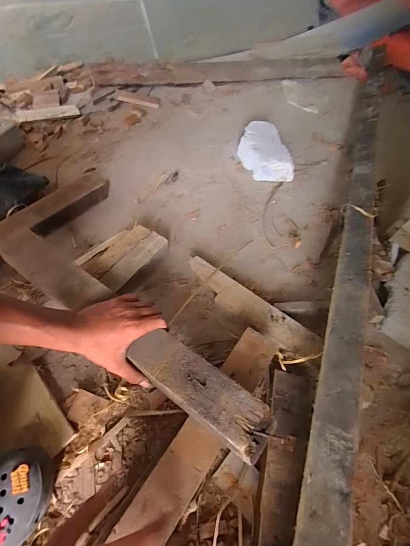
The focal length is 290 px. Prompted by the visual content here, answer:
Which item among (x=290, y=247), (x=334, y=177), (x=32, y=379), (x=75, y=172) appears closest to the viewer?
(x=32, y=379)

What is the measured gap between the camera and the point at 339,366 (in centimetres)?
44.1

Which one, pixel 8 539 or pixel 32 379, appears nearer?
pixel 8 539

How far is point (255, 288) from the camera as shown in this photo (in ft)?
2.06

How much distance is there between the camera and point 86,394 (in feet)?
1.55

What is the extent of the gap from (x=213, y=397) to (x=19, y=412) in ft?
0.99

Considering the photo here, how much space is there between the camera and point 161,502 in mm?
363

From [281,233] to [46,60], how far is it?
1060mm

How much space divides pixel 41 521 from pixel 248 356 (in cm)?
35.7

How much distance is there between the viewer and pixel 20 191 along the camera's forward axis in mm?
653

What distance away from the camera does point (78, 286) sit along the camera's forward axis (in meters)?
0.48

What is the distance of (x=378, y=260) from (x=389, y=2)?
171.3 centimetres

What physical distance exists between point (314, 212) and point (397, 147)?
49.9 cm

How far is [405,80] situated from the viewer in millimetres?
1261

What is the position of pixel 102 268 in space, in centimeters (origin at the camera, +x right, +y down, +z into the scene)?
(-19.5, -0.9, 55.2)

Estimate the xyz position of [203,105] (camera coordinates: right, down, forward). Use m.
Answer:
(-0.007, -0.618, 1.058)

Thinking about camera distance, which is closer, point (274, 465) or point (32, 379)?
point (274, 465)

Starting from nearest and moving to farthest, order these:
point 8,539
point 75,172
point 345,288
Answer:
point 8,539 < point 345,288 < point 75,172

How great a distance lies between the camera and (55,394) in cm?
48.5

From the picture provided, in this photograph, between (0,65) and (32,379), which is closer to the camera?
(32,379)

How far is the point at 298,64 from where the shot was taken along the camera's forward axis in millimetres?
1238

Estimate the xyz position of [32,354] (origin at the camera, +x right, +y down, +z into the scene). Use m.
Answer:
(-0.288, 0.136, 0.488)

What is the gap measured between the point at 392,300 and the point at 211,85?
995 mm
